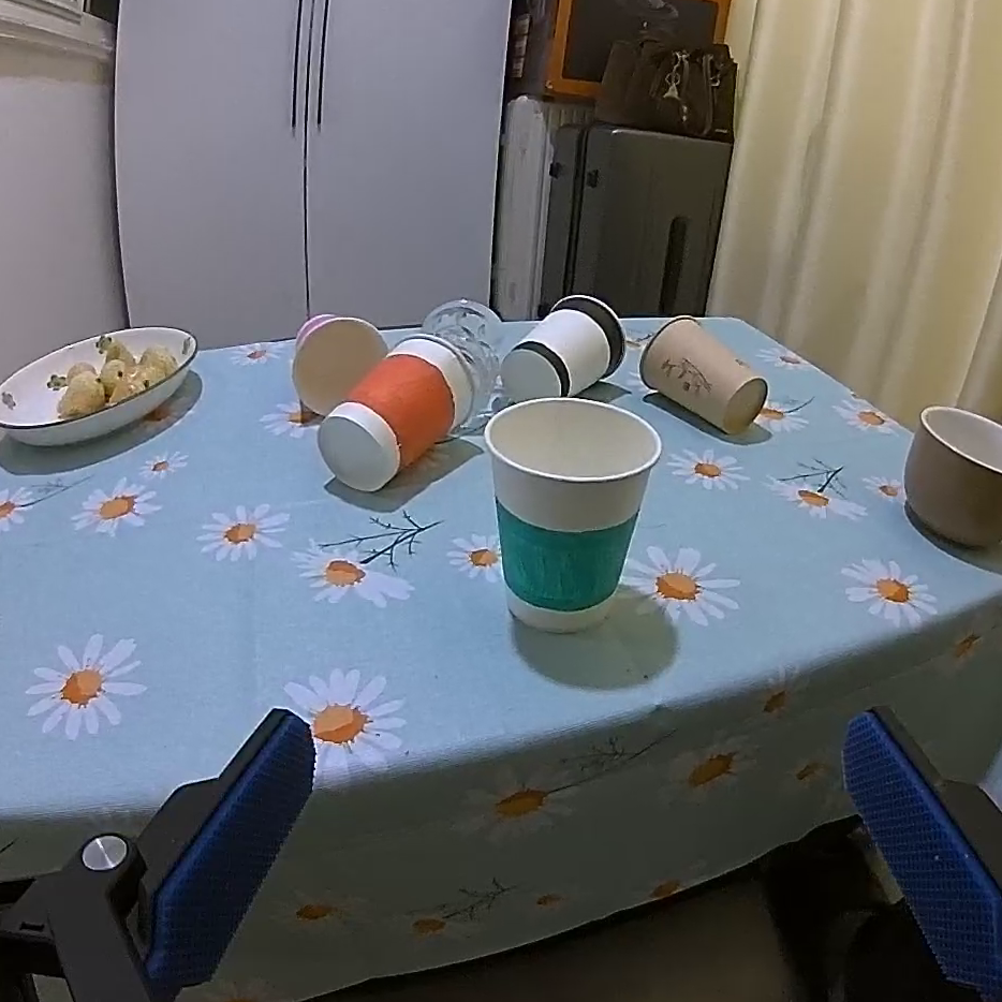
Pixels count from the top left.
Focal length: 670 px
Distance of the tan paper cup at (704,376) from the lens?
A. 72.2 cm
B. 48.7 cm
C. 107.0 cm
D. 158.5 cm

B

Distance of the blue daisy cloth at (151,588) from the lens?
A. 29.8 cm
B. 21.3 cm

A

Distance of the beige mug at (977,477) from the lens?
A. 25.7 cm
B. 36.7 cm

B

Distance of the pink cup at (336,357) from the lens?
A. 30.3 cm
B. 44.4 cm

B

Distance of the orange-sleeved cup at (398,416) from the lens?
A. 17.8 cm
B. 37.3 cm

B

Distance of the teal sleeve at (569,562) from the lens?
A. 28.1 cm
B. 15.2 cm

A

